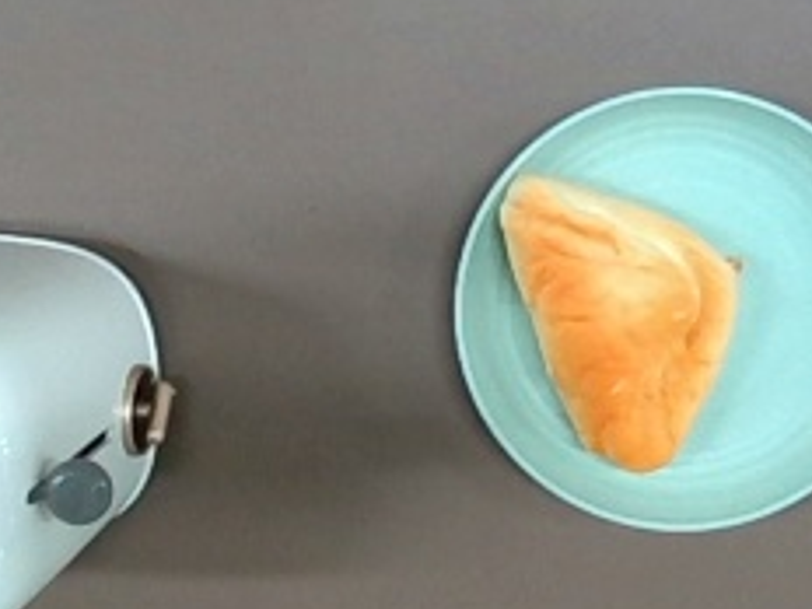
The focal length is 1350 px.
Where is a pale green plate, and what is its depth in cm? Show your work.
Position in the image: (736, 166)
Edge pixels: (682, 89), (682, 530)
Size in the image = 530 - 89 = 441 px
Real size ≈ 20.2 cm
Depth = focal length × real size / size in the image = 1350 × 20.2 / 441 = 61.8 cm
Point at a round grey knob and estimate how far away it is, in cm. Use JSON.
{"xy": [75, 491], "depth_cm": 48.4}
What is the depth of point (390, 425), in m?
0.626
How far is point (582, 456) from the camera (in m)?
0.615
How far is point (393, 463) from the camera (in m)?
0.629
